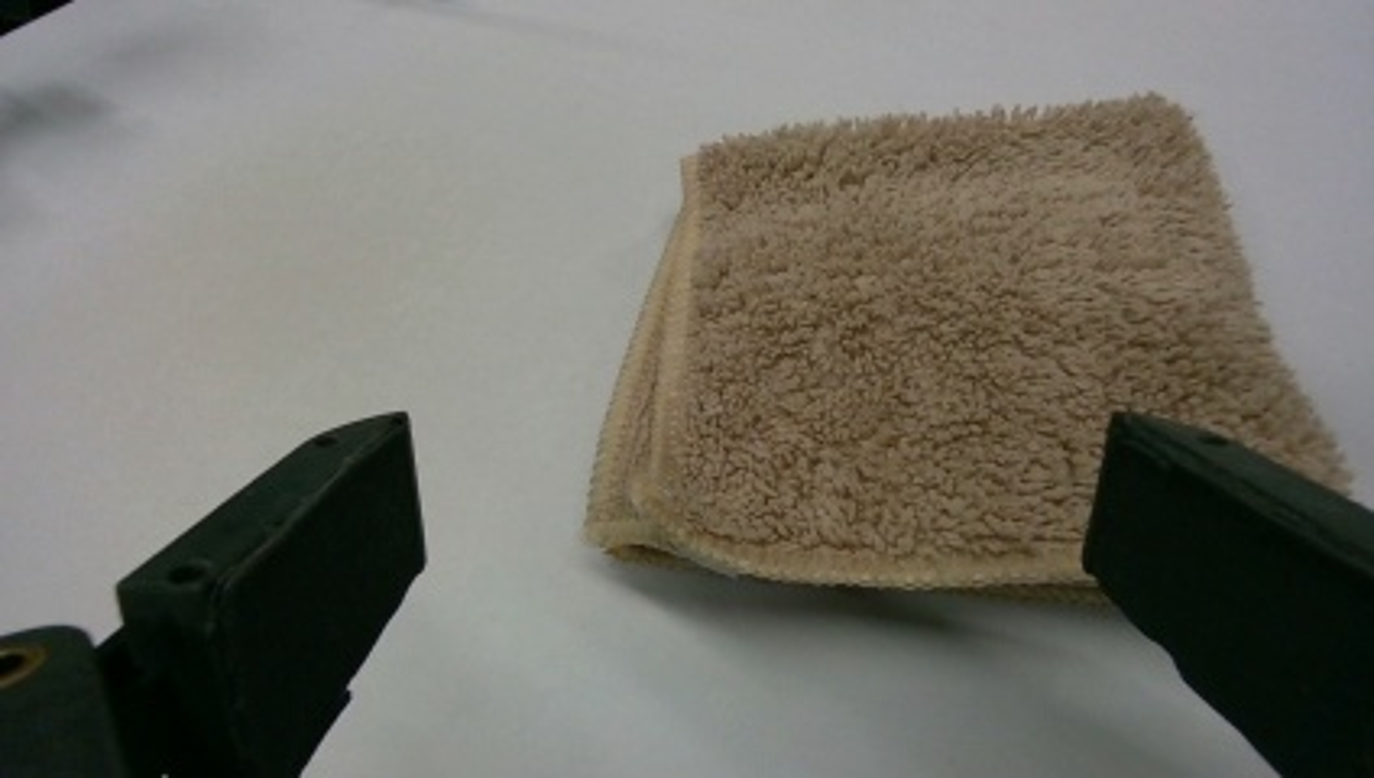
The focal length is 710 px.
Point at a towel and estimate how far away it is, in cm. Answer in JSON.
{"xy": [954, 341], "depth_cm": 14.8}
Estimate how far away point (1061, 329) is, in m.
0.14
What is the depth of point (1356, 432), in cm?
13.3
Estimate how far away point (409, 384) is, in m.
0.20
